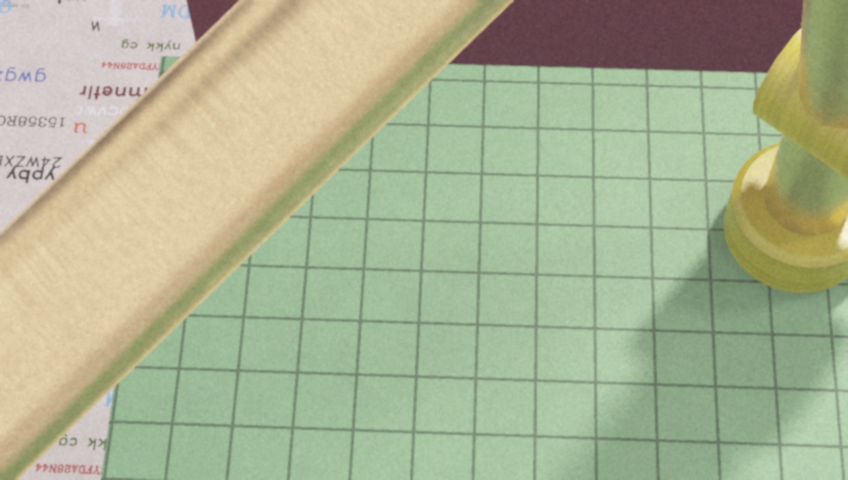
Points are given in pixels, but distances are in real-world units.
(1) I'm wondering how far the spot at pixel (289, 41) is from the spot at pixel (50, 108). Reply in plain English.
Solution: Approximately 1437 mm.
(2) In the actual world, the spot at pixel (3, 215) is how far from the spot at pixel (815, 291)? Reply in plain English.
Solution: About 1058 mm.
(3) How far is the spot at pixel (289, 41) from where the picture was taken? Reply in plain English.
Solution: 351 mm or so.
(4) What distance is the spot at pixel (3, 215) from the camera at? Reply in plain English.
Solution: 1676 mm.
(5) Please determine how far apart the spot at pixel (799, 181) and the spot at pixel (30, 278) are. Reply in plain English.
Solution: That's roughly 489 mm.
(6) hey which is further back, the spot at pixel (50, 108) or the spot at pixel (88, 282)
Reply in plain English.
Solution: The spot at pixel (50, 108) is the farther one.
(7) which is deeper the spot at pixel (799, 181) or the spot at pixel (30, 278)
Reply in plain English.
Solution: It would be the spot at pixel (799, 181).
